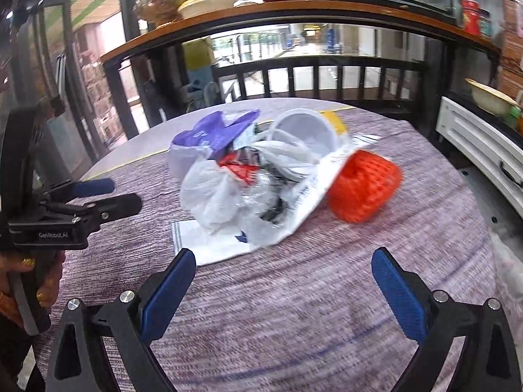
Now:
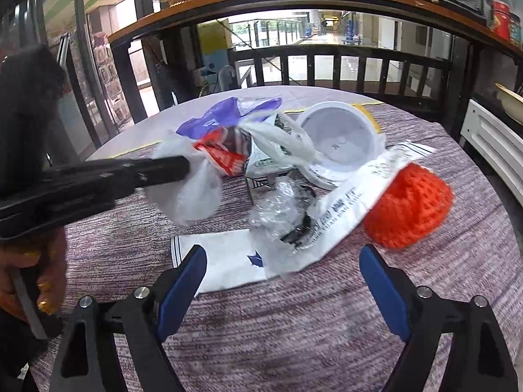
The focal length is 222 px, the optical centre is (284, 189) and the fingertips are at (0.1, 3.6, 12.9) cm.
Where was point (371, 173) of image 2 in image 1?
[330, 162]
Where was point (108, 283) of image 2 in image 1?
[116, 270]
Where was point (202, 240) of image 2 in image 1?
[198, 226]
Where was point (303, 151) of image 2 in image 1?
[276, 152]
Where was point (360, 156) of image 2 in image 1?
[326, 152]
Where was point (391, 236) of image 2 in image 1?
[351, 212]
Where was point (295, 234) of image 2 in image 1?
[271, 213]
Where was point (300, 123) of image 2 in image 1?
[274, 129]
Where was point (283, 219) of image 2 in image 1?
[261, 201]
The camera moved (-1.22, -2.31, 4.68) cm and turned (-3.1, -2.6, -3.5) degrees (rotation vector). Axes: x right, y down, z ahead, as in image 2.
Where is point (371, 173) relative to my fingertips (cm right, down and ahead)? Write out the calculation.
In image 1: (330, 162)
Lens distortion: too large to triangulate
Depth by eye ≈ 16.8 cm
Right of the camera ≈ 7.0 cm
Down from the camera ≈ -1.3 cm
From the fingertips = (right, down, depth) − fingertips = (7.0, -1.3, 16.8) − (0.1, 3.6, 12.9) = (6.9, -4.9, 3.9) cm
Between the fingers? no
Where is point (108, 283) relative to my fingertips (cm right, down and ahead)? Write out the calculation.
In image 1: (116, 270)
Lens distortion: too large to triangulate
Depth by eye ≈ 15.6 cm
Right of the camera ≈ -17.9 cm
Down from the camera ≈ 9.5 cm
From the fingertips = (right, down, depth) − fingertips = (-17.9, 9.5, 15.6) − (0.1, 3.6, 12.9) = (-18.0, 5.9, 2.7) cm
Between the fingers? no
